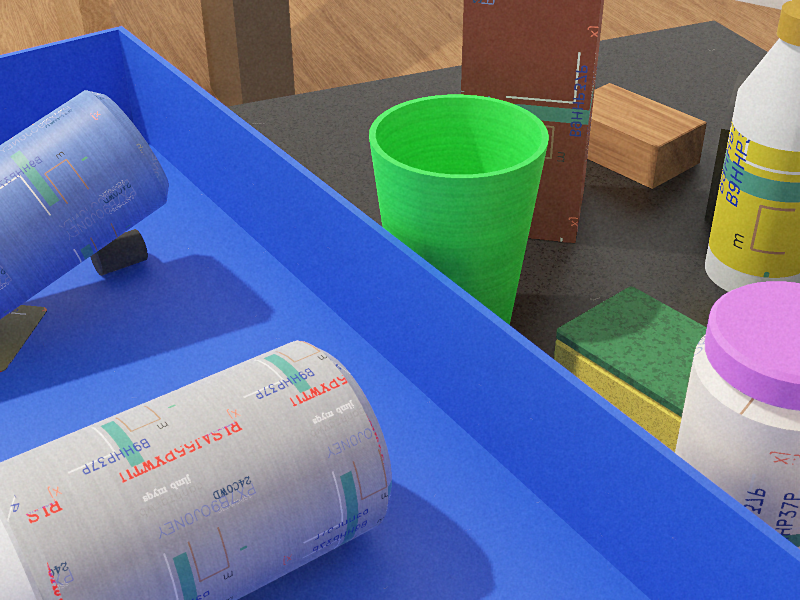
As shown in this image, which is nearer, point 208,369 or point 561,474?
point 561,474

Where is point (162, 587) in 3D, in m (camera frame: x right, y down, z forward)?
(-0.080, 0.097, 0.370)

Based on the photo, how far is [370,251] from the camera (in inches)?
20.55

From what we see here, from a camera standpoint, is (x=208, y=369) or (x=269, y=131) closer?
(x=208, y=369)

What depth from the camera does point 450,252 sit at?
506 mm

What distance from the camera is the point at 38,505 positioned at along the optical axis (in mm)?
360

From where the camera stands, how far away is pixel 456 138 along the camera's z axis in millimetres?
553

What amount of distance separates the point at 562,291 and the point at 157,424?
277 millimetres

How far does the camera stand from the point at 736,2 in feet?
8.65

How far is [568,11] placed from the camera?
0.56 m

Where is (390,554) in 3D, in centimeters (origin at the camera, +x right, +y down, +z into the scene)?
(-0.4, 10.3, 44.6)

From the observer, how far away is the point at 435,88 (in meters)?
0.81

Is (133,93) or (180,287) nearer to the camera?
(180,287)

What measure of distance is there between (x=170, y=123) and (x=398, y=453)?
0.30 m

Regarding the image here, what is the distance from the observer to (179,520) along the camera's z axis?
372 millimetres

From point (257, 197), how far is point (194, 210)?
68mm

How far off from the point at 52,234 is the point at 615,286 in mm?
295
